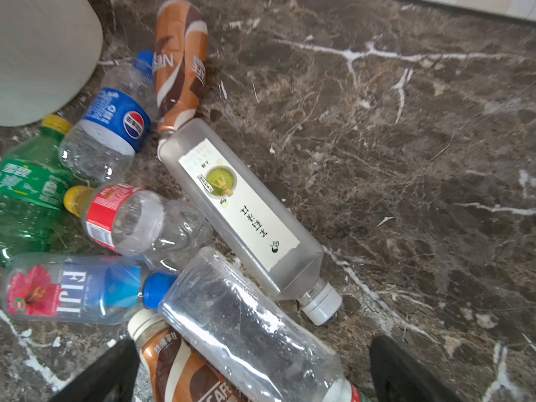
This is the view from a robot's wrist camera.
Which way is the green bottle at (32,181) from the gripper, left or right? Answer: left
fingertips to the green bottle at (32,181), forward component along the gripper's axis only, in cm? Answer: 17.2 centimetres
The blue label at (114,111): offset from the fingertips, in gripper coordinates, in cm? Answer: left: 14.1 centimetres / up: 6.3 centimetres / forward: 20.6 centimetres
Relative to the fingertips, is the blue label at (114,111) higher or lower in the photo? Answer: higher
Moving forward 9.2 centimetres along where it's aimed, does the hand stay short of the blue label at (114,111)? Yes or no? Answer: yes
